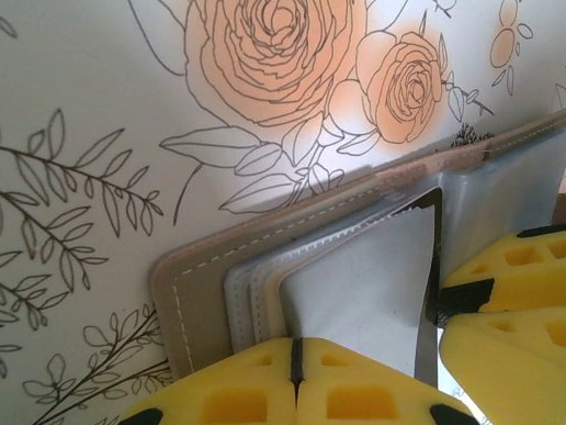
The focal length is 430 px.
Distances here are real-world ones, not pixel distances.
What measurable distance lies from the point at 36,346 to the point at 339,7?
0.081 meters

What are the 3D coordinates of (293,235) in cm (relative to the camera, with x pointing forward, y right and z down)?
(9.5, 0.2, 0.5)

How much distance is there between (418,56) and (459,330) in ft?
0.233

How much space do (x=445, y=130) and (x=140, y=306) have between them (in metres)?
0.092

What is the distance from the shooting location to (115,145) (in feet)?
0.217

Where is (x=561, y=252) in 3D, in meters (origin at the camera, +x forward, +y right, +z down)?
(0.133, 0.088, 0.012)

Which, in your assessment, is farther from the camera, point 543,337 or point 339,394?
point 543,337

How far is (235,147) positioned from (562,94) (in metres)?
0.143

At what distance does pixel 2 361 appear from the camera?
6.7cm

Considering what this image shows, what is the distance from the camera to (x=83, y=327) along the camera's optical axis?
0.073m

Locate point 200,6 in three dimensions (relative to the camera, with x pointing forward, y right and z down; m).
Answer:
(0.066, -0.013, -0.033)

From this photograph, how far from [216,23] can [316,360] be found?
61mm

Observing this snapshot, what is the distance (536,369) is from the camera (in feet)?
0.316

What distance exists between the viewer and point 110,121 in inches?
2.54

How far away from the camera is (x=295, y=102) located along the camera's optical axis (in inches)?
3.31

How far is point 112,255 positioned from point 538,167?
15.1 cm

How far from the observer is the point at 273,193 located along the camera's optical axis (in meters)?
0.089

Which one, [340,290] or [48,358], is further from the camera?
[340,290]

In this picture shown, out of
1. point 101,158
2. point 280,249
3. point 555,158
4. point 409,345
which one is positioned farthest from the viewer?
point 555,158

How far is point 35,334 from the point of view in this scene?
69 millimetres

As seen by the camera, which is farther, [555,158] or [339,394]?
[555,158]

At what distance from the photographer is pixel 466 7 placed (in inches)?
4.19

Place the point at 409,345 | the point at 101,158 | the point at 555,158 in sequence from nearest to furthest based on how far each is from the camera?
1. the point at 101,158
2. the point at 409,345
3. the point at 555,158
